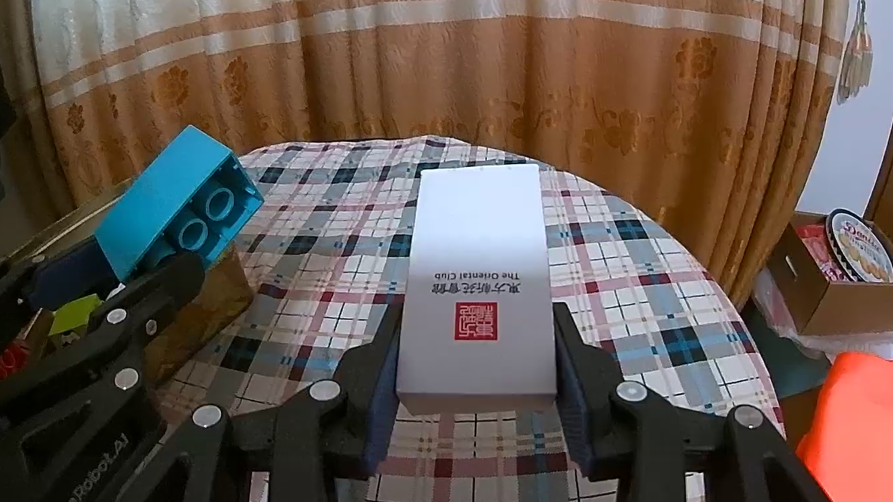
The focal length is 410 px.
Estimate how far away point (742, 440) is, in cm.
5.4
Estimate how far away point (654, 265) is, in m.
0.24
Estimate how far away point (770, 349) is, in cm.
66.3
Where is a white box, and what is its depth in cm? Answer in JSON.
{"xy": [478, 320], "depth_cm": 10.1}
